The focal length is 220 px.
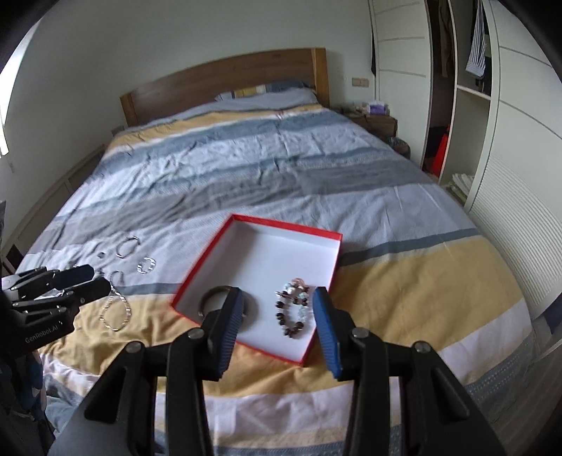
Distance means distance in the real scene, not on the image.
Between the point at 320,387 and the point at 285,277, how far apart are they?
0.176m

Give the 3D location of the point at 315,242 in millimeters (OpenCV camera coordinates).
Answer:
(64, 10, 365)

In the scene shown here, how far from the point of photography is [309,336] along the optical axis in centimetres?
26.2

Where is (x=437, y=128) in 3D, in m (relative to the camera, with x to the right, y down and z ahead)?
(1.131, -0.765, 1.068)

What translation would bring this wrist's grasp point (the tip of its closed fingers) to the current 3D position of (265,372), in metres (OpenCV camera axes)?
(-0.017, 0.136, 0.106)

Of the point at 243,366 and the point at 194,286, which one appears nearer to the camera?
the point at 243,366

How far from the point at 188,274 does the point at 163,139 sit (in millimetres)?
1258

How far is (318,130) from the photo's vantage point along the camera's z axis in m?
0.876

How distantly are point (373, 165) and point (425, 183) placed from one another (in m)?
0.167

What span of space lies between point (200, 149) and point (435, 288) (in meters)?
0.978

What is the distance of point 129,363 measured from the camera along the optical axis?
53 millimetres

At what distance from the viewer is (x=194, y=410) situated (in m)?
0.041

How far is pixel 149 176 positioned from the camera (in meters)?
0.735

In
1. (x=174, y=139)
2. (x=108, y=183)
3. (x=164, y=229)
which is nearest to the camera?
(x=164, y=229)

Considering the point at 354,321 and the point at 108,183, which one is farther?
the point at 108,183

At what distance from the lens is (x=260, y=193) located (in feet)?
1.692

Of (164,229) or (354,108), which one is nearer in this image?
(164,229)

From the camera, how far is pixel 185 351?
0.064 meters

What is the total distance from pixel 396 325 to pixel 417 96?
5.128ft

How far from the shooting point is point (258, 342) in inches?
10.50

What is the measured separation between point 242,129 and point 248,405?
1.115 meters

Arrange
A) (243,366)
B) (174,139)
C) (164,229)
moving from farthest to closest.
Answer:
(174,139) → (164,229) → (243,366)

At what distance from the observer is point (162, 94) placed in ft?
4.535

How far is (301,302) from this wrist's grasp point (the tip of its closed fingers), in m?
0.179

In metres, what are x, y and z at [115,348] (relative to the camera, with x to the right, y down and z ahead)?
(-0.271, 0.187, 0.247)

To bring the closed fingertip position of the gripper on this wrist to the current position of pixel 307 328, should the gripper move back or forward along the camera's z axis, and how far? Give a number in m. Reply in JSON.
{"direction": "forward", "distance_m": 0.142}

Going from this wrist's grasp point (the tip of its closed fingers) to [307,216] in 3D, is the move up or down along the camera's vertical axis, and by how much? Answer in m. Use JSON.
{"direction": "up", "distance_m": 0.076}
